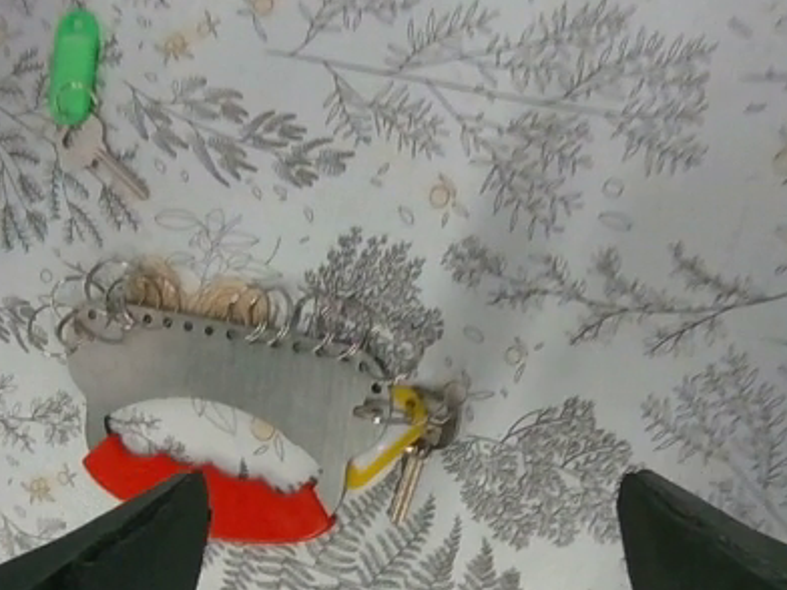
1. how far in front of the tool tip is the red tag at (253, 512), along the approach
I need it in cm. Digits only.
8.2
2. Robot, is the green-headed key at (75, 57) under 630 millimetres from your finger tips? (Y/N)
Y.
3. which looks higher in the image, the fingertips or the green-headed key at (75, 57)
The green-headed key at (75, 57).
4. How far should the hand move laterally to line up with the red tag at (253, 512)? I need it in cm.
6.6 to the left
